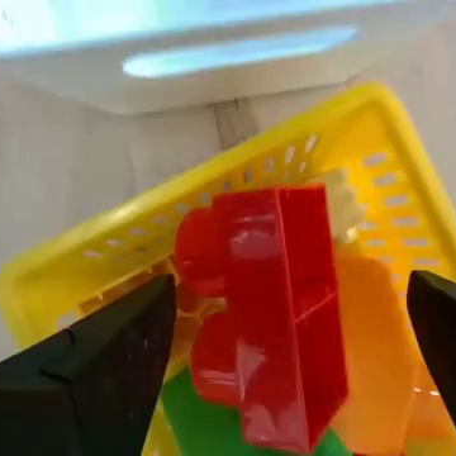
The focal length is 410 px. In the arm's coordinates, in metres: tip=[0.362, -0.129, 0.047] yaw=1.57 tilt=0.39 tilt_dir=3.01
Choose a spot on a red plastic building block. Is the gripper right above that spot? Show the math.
Red plastic building block: at (269, 366)
Going straight down, the gripper lands at: (302, 296)
Error right in the picture: about -0.009 m
Error up in the picture: about -0.015 m
Picture right, in the arm's axes = (cos(yaw), sin(yaw)) = (cos(1.57), sin(1.57)) = (0.001, 1.000)
Picture up, in the arm's axes = (-sin(yaw), cos(yaw)) = (-1.000, 0.001)
Move = error right * picture right + error up * picture up = -0.009 * (0.001, 1.000) + (-0.015) * (-1.000, 0.001) = (0.015, -0.009) m
Goal = tip + move = (0.362, -0.129) + (0.015, -0.009) = (0.377, -0.138) m
Distance to move = sqrt(0.015^2 + (-0.009)^2) = 0.017 m
Lined up (within 0.02 m)? 0.017 < 0.02, so yes
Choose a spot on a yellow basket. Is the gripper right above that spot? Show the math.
Yellow basket: at (354, 134)
Going straight down, the gripper lands at: (302, 296)
Error right in the picture: about 0.018 m
Error up in the picture: about 0.046 m
Picture right, in the arm's axes = (cos(yaw), sin(yaw)) = (cos(1.57), sin(1.57)) = (0.001, 1.000)
Picture up, in the arm's axes = (-sin(yaw), cos(yaw)) = (-1.000, 0.001)
Move = error right * picture right + error up * picture up = 0.018 * (0.001, 1.000) + 0.046 * (-1.000, 0.001) = (-0.046, 0.018) m
Goal = tip + move = (0.362, -0.129) + (-0.046, 0.018) = (0.316, -0.111) m
Distance to move = sqrt((-0.046)^2 + 0.018^2) = 0.049 m
Lined up (within 0.02 m)? 0.049 >= 0.02, so no
